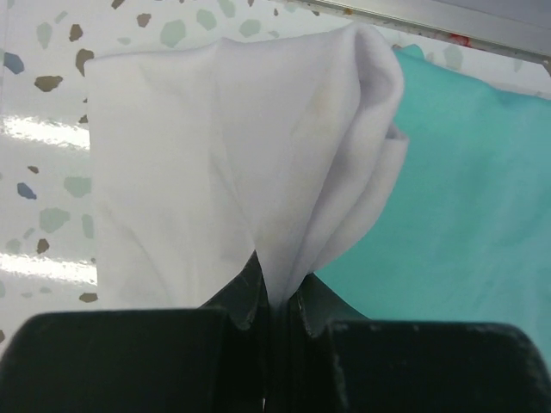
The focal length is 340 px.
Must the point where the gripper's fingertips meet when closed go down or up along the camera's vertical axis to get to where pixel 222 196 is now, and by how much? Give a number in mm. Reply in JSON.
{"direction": "up", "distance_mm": 28}

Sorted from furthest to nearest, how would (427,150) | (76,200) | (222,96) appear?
(76,200)
(427,150)
(222,96)

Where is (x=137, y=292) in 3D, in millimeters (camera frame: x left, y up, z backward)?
(108, -60, -252)

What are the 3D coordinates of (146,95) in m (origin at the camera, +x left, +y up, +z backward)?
(0.092, 0.079, -0.229)

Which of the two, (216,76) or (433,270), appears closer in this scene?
(216,76)

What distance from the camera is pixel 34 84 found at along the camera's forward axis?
0.240 meters

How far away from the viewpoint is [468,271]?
9.73 inches

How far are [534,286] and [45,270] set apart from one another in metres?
0.373

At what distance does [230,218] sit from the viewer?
0.218 meters

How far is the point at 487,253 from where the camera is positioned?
246 mm

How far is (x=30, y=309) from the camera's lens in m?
0.263

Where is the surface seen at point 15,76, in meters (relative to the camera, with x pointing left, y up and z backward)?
(0.190, 0.097, -0.238)

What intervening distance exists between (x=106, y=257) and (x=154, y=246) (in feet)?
0.142

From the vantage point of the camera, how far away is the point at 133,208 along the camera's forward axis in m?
0.241

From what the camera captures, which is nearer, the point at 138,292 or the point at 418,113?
the point at 418,113

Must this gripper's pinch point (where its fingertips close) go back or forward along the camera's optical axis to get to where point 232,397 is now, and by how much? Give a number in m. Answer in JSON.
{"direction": "back", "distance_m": 0.101}

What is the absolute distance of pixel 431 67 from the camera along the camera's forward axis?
0.226m

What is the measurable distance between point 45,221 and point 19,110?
0.270 ft

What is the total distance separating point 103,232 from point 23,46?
0.465ft

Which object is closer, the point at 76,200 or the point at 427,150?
the point at 427,150

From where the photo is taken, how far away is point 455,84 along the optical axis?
0.229 meters

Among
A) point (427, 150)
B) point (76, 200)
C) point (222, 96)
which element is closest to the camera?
point (222, 96)

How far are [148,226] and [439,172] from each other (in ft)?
0.687

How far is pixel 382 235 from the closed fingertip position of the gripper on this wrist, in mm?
117

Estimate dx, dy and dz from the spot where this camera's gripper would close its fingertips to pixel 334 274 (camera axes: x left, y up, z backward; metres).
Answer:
(-0.038, -0.025, -0.086)

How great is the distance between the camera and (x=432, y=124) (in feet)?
0.758

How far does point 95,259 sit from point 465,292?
282mm
